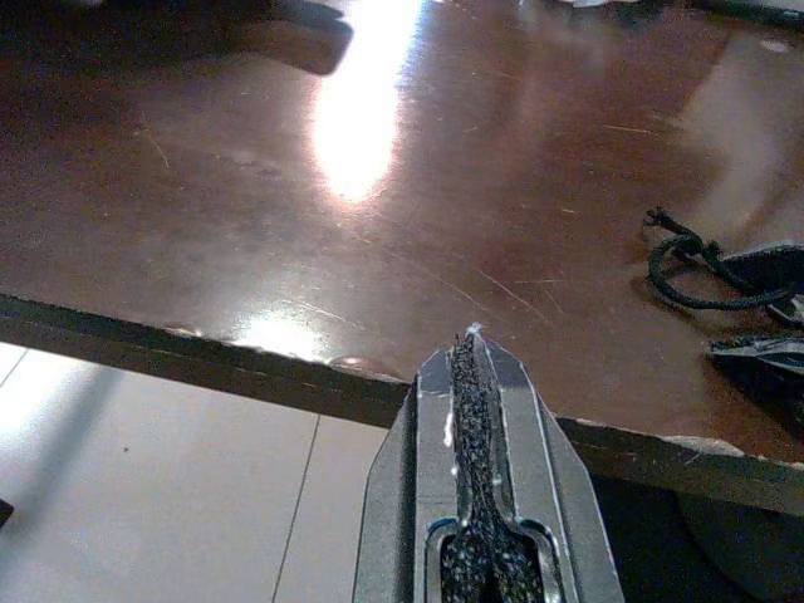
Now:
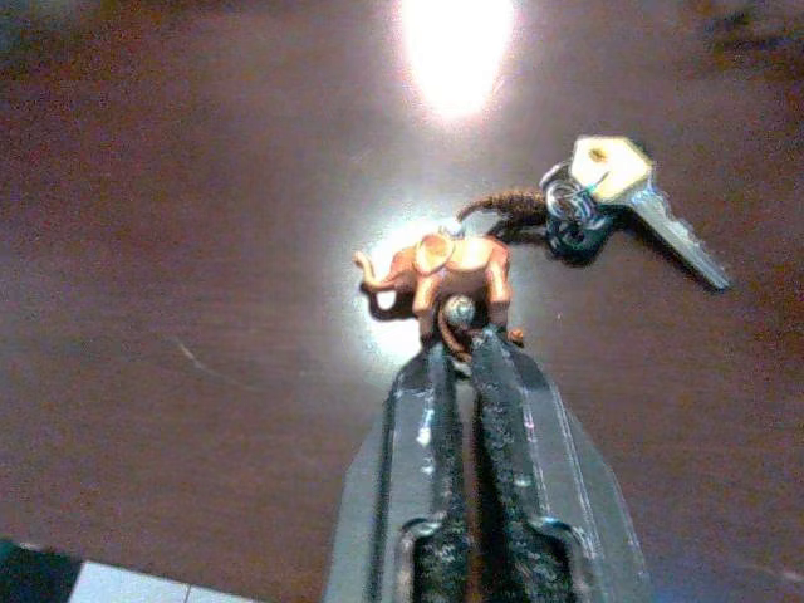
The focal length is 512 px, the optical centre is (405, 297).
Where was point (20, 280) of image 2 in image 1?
out of view
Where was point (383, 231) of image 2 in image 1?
out of view
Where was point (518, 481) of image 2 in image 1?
on the gripper
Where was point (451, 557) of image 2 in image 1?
on the gripper
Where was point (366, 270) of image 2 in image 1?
out of view
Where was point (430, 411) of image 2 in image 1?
on the gripper
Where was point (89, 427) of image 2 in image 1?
out of view
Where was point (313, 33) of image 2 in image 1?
out of view
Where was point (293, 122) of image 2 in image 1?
out of view
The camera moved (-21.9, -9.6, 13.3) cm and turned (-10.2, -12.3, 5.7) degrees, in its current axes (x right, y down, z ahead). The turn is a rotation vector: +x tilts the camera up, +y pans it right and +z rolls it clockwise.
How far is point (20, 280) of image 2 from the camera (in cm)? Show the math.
Same point in image 1: out of view, so can't triangulate
Estimated depth ≈ 15.1 cm
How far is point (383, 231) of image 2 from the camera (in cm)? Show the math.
Same point in image 1: out of view, so can't triangulate
Estimated depth ≈ 14.6 cm
